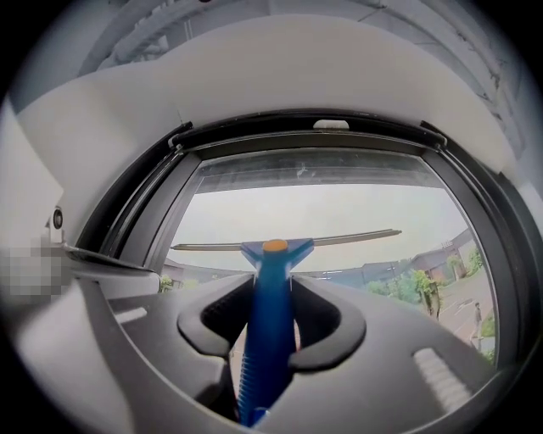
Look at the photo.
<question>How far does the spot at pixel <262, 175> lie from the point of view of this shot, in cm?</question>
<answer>Close to 29.3cm.</answer>
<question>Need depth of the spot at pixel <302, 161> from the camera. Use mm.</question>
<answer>It's about 299mm away.</answer>
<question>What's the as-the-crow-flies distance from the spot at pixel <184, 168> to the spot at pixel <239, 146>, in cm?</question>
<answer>Roughly 15.9cm in a straight line.</answer>
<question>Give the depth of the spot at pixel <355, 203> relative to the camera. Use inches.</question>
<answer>Maybe 8.9in.</answer>
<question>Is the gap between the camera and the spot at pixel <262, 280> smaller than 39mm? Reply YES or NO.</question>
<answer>NO</answer>
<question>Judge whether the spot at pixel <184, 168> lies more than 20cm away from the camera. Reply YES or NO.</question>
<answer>YES</answer>
